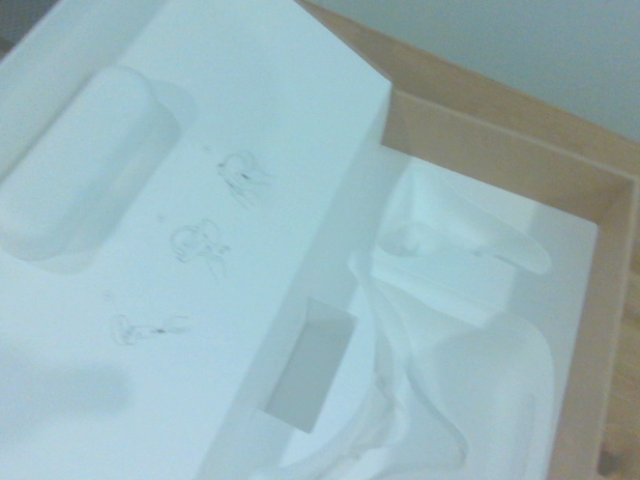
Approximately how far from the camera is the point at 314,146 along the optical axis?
0.432 meters

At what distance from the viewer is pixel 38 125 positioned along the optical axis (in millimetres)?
344

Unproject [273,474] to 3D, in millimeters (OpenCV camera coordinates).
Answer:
(-31, 155, 415)

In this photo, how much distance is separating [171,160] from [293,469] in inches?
8.60

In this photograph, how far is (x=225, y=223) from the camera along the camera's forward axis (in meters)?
0.380

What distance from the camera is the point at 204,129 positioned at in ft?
1.302

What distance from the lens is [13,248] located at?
0.317 metres

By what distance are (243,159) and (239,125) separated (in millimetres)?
24

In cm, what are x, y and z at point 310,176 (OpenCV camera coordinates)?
(-0.7, -4.3, 42.1)

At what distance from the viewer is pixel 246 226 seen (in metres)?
0.387

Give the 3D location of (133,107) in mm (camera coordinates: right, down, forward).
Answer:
(-106, -75, 357)

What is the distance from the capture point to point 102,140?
34.3 cm

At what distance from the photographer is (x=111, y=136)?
0.346m

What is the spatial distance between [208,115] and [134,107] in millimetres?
57

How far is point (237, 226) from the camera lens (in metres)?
0.384
